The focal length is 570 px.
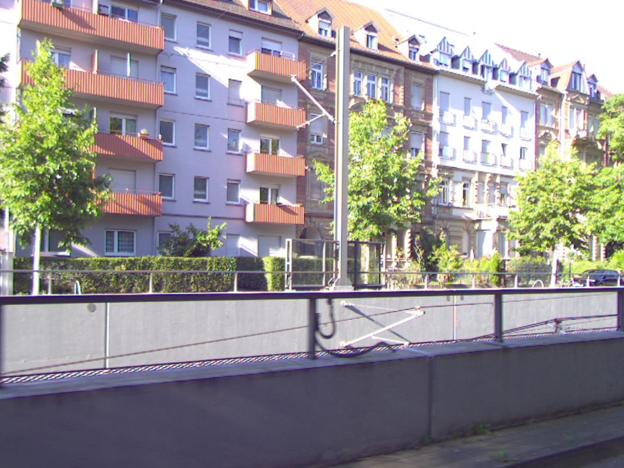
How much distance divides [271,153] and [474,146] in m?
20.2

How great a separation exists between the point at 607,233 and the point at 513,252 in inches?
825

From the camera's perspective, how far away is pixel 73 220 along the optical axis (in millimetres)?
18771

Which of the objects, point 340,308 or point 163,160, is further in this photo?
point 163,160

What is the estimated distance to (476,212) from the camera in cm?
4684

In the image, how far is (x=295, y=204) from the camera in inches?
1401

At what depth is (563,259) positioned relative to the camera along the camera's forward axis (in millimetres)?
49340

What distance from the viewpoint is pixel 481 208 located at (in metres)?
48.2

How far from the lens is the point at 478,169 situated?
4795 centimetres

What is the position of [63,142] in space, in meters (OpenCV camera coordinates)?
(-8.35, -2.97, 18.43)

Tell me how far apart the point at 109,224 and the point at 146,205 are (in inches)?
89.8

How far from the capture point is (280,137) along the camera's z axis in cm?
3623

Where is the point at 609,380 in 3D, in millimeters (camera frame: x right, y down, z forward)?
(2883, 1391, 5984)

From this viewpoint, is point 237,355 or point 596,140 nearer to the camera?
point 237,355

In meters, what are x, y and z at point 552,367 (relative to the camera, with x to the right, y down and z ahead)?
(2.10, 1.14, 5.34)

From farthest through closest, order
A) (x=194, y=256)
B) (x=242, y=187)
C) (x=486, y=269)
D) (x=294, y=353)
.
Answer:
1. (x=486, y=269)
2. (x=242, y=187)
3. (x=194, y=256)
4. (x=294, y=353)

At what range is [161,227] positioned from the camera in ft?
103

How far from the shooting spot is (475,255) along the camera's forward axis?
40.4 metres

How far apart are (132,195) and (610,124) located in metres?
41.9

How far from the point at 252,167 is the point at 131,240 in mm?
8880

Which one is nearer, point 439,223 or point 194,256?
point 194,256

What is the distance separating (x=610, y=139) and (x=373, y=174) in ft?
107

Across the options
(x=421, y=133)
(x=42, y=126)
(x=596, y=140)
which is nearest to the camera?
(x=42, y=126)
